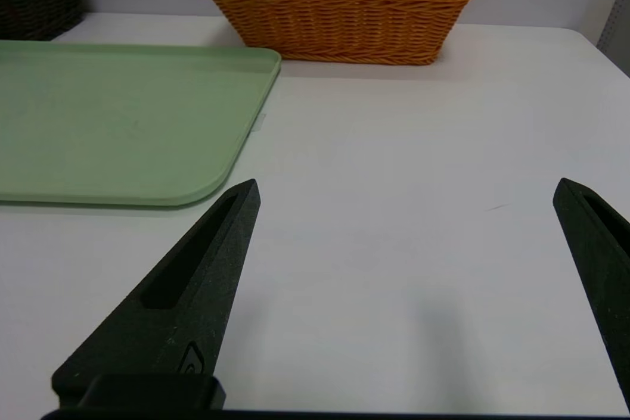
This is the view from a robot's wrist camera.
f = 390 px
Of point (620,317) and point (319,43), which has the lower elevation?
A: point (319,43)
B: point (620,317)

A

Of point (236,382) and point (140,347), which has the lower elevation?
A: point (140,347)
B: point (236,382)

B

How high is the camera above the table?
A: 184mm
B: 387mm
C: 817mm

A

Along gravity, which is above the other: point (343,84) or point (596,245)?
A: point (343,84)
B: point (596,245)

B

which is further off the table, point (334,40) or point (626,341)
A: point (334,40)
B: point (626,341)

B

